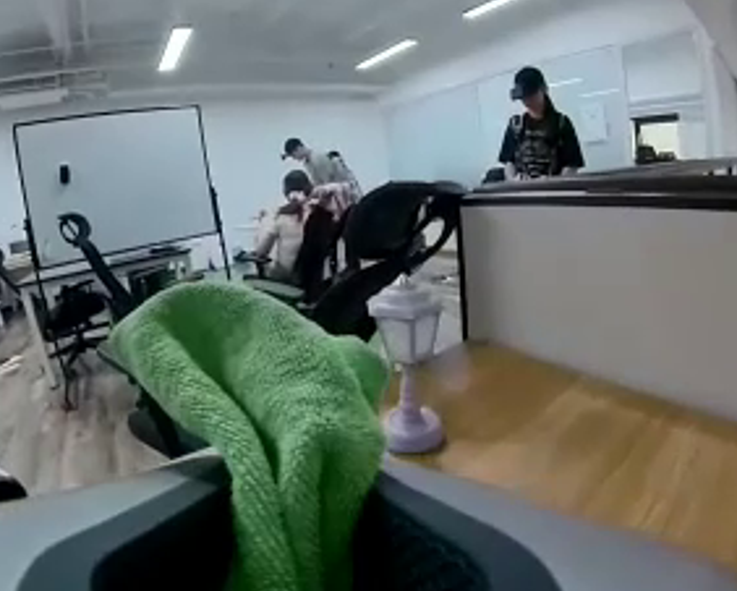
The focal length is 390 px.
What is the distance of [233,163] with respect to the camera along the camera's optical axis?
5132mm

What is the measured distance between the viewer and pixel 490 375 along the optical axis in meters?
0.576

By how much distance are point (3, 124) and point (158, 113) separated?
3928 millimetres

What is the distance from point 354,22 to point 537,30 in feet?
8.963

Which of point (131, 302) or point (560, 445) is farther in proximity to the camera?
point (131, 302)

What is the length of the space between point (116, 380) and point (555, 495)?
2724 millimetres

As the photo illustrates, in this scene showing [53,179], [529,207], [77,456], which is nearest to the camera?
[529,207]

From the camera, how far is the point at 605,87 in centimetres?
424.4

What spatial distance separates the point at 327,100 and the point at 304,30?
117.6 cm

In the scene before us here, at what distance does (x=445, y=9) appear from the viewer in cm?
505.8

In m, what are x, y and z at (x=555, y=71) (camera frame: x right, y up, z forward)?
(2.516, 2.839, 4.560)

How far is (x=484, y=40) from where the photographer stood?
16.493ft

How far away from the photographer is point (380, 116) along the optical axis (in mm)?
6430

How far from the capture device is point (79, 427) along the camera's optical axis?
1.761 m

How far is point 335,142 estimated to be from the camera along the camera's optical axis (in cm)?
598.4

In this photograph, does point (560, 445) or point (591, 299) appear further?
point (591, 299)

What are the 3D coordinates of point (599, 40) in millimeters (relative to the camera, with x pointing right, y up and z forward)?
(2943, 3029, 4051)
